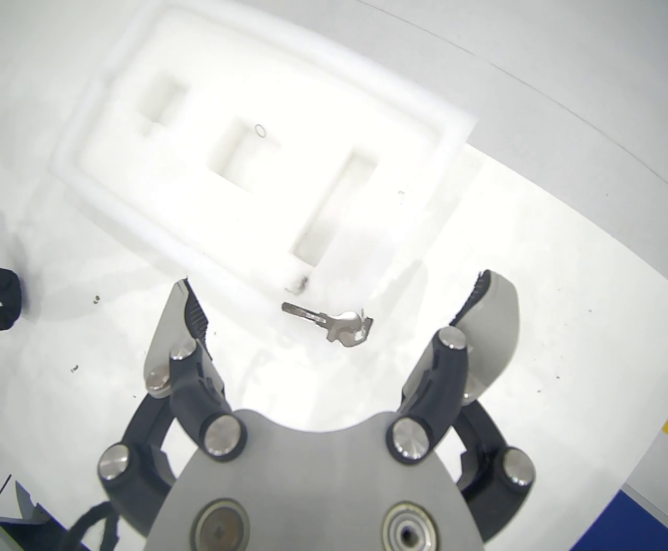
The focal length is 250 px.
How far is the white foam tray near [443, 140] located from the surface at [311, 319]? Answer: 16.1 centimetres
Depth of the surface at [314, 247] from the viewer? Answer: 19.5 centimetres
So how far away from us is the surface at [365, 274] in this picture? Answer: 18.6 centimetres
